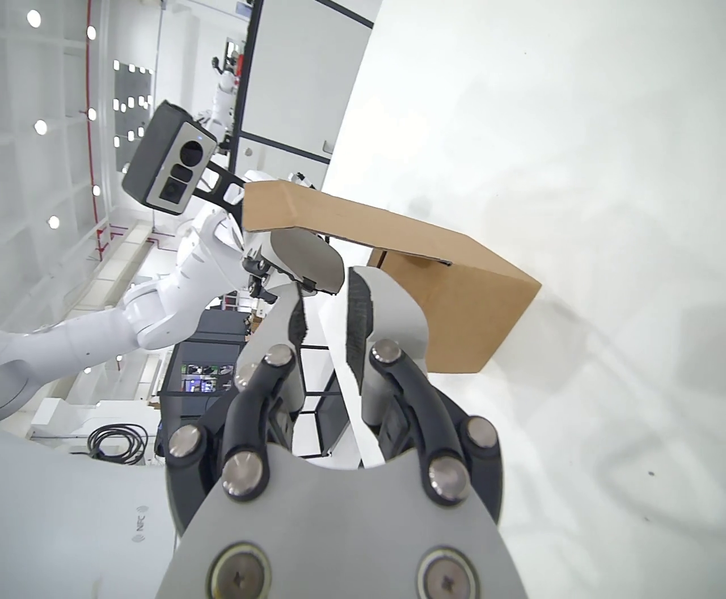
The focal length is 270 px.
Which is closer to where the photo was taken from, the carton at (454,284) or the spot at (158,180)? the carton at (454,284)
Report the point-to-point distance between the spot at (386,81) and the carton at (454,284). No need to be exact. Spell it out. four hundred twenty-five millimetres
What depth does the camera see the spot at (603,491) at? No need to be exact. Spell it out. one hundred twenty millimetres
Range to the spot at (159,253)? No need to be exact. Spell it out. five thousand four hundred forty-one millimetres
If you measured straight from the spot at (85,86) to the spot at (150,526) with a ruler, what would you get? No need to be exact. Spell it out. six thousand nine hundred thirty-seven millimetres
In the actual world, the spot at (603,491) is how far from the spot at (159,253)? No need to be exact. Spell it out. six thousand seven hundred nine millimetres
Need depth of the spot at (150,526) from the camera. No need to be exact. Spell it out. two hundred eighty-nine millimetres
